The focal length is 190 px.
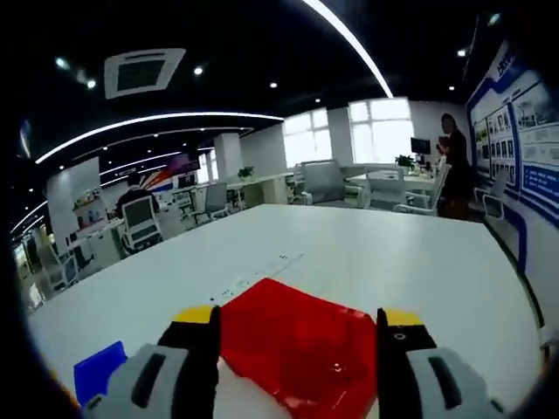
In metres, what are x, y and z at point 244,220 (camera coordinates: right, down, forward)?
(-0.219, -0.024, 0.818)

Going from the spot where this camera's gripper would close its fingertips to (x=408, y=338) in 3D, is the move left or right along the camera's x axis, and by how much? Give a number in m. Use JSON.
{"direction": "right", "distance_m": 0.055}

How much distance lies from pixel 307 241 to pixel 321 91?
445.2 centimetres

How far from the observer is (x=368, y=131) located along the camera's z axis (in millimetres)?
3835

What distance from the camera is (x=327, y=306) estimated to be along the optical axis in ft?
0.58

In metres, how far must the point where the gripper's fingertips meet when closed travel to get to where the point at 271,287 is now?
0.10

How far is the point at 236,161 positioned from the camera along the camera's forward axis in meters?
5.26

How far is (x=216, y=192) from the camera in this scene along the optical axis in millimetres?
2436

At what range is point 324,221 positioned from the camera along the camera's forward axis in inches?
26.53

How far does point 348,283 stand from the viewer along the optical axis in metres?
0.32

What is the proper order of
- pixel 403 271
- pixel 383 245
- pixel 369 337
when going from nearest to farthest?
pixel 369 337 → pixel 403 271 → pixel 383 245

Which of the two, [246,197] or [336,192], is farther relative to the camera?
[246,197]

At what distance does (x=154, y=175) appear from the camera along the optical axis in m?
4.63

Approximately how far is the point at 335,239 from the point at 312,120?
493.0 cm

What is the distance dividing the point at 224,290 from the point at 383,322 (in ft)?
1.08

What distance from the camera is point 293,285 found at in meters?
0.34

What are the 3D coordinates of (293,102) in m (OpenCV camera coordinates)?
(0.014, -3.202, 4.015)

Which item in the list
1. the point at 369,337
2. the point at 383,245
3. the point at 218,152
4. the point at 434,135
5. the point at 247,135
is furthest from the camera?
the point at 247,135

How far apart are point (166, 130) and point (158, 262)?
15.711 ft

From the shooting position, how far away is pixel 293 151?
503.6 centimetres

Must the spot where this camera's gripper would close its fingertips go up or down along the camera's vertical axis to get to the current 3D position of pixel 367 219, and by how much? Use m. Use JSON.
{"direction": "up", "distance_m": 0.073}

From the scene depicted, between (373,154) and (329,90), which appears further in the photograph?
(373,154)

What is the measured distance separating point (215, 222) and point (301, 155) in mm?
4565

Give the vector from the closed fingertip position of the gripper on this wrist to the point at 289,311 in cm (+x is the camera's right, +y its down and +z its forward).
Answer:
(-0.1, 4.6, 6.9)

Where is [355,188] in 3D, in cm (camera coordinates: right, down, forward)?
(66.2, -38.9, 184.8)

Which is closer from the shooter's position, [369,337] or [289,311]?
[369,337]

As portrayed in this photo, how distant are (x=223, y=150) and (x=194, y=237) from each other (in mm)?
5062
